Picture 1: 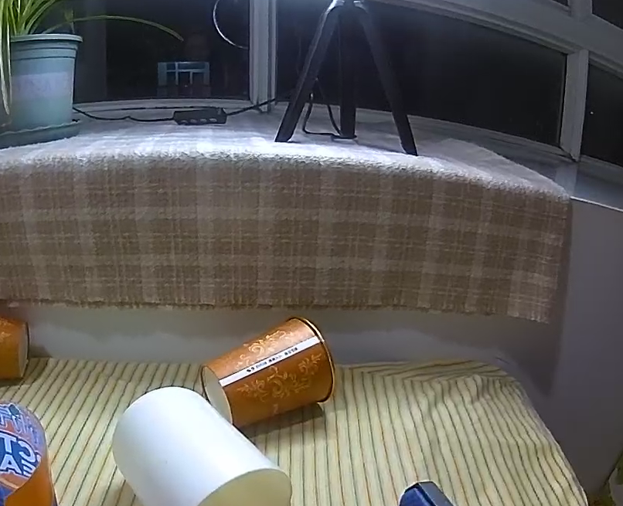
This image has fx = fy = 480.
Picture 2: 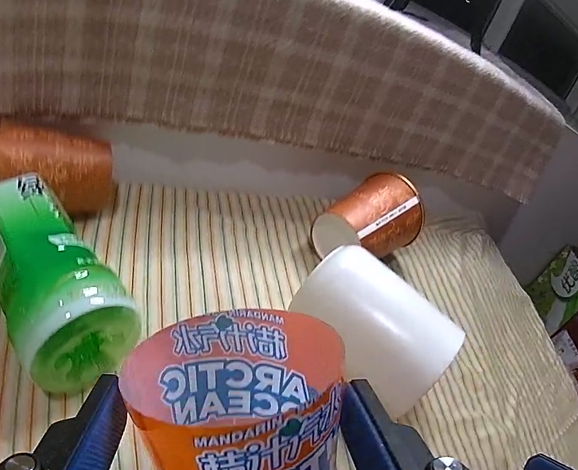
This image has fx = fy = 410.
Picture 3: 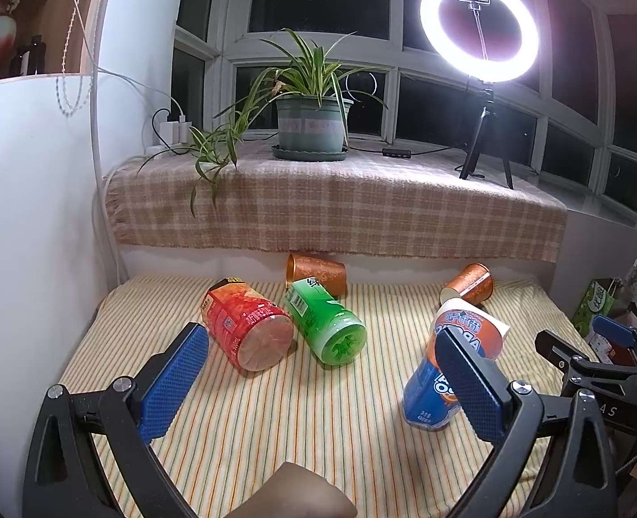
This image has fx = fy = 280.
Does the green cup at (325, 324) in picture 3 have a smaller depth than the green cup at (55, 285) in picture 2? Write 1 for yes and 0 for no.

0

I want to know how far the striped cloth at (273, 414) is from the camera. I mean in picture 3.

25.0 cm.

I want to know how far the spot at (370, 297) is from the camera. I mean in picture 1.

41.2 cm.

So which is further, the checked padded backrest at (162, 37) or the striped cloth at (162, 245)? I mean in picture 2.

The striped cloth.

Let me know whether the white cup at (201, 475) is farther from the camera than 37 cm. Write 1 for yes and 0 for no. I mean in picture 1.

0

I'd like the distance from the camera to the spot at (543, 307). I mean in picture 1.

43.2 cm.

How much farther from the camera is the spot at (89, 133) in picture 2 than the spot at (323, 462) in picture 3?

4.9 cm.

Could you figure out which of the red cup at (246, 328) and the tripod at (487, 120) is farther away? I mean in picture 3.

The tripod.

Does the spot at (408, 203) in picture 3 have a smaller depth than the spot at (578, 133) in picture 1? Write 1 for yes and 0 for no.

1

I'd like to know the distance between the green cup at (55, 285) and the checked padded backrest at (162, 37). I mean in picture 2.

16.8 cm.

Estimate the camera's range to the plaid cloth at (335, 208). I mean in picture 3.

39.3 cm.

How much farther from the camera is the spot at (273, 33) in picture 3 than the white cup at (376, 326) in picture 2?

61.4 cm.

